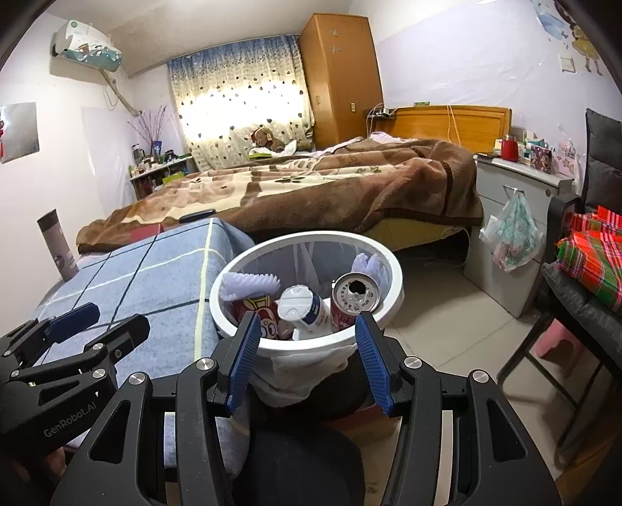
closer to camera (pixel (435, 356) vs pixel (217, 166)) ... pixel (435, 356)
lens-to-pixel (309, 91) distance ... 7.3 feet
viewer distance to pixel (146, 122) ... 6.5 feet
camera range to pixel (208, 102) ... 7.0 feet
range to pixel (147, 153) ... 7.1 feet
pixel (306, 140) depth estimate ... 8.3 feet
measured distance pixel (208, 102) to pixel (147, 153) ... 3.0 feet
